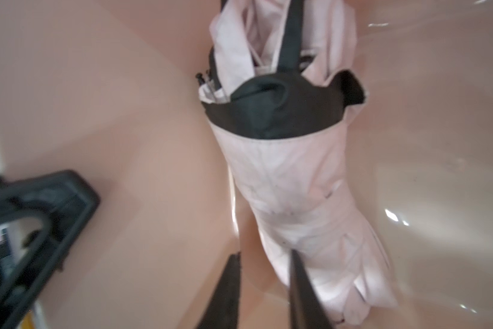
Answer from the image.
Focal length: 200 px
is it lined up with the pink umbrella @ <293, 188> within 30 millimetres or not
no

